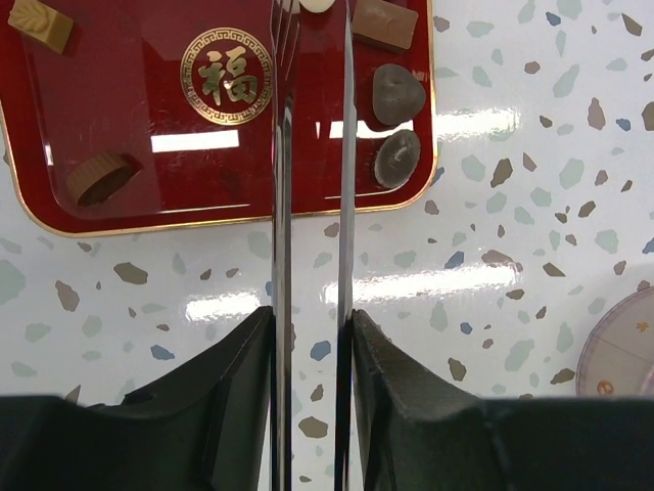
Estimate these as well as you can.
Which object has the larger distance to the gripper's fingertips, the embossed tin lid or the gold emblem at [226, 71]?
Answer: The embossed tin lid
Compared with the embossed tin lid, is the shallow red lacquer tray at [105, 96] on the right or the left in the picture?
Answer: Left
Is advancing the gripper 30 cm enough to take its fingertips past the shallow red lacquer tray at [105, 96]? (Y/N)
Answer: Y
The embossed tin lid stays where it is. Does the shallow red lacquer tray at [105, 96] need to move up or down in the image to get there?
Answer: Down
